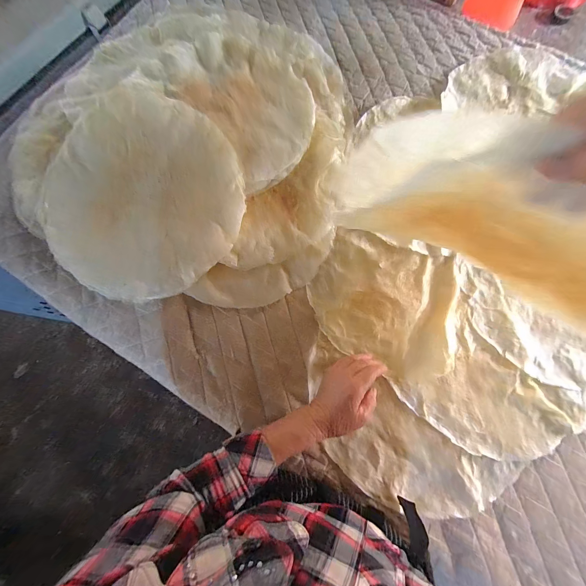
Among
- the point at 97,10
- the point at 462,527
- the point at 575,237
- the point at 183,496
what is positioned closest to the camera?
the point at 575,237

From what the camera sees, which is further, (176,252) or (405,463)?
(176,252)

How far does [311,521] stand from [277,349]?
10.12 inches

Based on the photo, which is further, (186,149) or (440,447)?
(186,149)

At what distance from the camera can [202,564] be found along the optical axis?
0.655 feet

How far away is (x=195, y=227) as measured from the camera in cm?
49.6

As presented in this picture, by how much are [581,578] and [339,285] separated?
0.546 metres

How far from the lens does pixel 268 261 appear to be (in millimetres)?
512

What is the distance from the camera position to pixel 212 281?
19.35 inches

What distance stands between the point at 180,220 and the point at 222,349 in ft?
0.811

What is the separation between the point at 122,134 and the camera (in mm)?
509

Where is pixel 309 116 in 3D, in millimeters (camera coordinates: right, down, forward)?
(33, -353, 546)

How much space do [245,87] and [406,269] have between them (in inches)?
19.36

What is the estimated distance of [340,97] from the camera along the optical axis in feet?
1.985

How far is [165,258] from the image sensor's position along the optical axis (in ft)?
1.603

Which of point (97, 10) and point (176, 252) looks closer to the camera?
point (176, 252)

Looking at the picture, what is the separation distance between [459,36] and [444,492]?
946mm

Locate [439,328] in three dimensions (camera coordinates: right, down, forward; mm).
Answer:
(255, 61, 475)

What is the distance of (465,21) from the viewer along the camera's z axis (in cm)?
65.8

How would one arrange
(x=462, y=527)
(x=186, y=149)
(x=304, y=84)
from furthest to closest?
1. (x=304, y=84)
2. (x=186, y=149)
3. (x=462, y=527)

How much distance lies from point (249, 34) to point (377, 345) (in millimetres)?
725

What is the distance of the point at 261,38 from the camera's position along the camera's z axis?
611mm

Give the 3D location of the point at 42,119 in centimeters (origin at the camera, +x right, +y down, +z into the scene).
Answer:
(-57.1, -39.5, 62.4)
